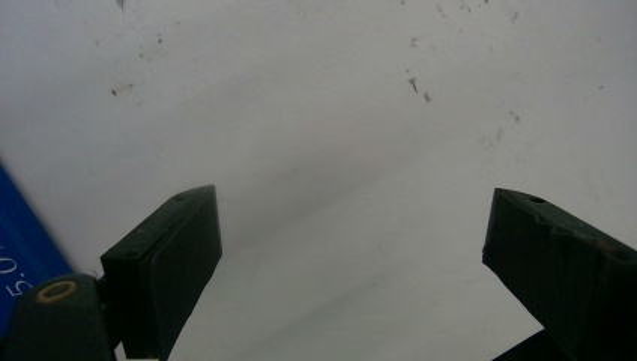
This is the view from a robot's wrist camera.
Query: From this vantage point, how far off is point <149, 224>? Roughly is fine. Don't use digits.
Result: seven centimetres
Query: Let me check the distance from point <53, 45> to point <547, 169>. Roughly is fine. Don't use digits.
Result: twenty-six centimetres
Query: What's the depth of point <418, 208> in this frame? Roughly is fine. Don't use digits.
Result: seventeen centimetres
Query: camera to point <547, 169> distance pls
Roughly is fine. Don't use digits.
Result: eighteen centimetres
Query: When you look at this photo, can you tell me which of the two, point <190, 253> or point <278, 294>, is positioned farther away from the camera that took it?
Result: point <278, 294>
Query: How much distance separates the camera from point <53, 45>? Roughly is fine. Don't use digits.
Result: fifteen centimetres
